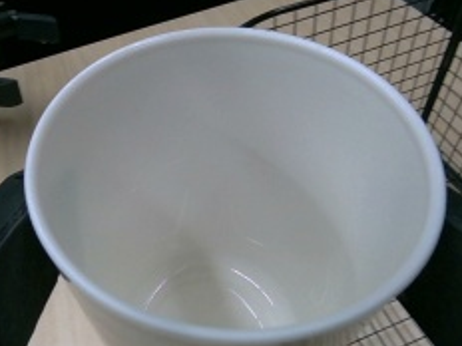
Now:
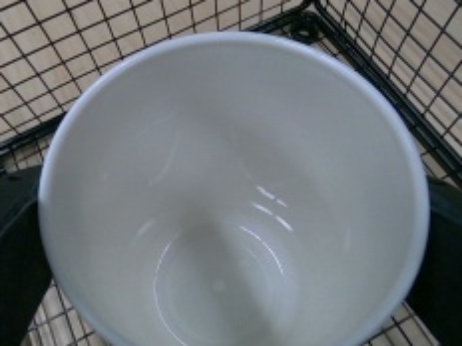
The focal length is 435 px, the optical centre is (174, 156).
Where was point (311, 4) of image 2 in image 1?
hidden
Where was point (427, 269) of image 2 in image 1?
on the gripper
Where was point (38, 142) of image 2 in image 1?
hidden
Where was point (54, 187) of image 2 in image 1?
on the gripper
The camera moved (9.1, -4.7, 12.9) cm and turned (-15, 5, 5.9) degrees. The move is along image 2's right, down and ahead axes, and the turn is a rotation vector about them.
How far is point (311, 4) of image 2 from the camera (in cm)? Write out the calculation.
Match in image 1: hidden, so can't triangulate
Depth ≈ 23.6 cm
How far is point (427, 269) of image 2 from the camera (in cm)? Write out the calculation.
Match in image 1: it moves with the camera, so can't triangulate
Depth ≈ 7.7 cm
